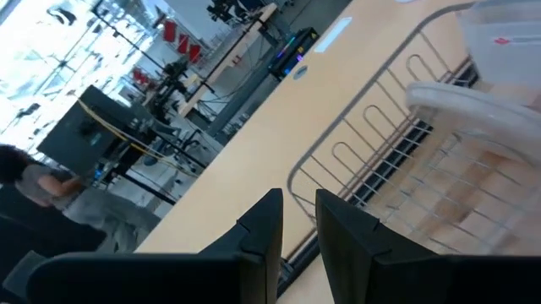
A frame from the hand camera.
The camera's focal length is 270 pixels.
The camera sees the rack near (379, 160) at a depth of 50.9 cm.
The depth at the surface at (298, 31) is 231.1 cm.
The estimated depth of the surface at (253, 217) from the camera is 7.8 cm.
The distance of the surface at (44, 150) from the rack near (379, 160) is about 283.2 cm.
